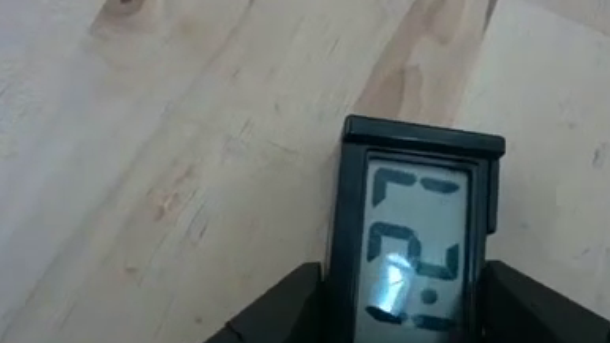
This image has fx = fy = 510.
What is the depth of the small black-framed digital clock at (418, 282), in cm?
10.1
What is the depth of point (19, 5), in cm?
11.7
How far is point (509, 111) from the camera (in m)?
0.127
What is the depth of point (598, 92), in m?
0.131
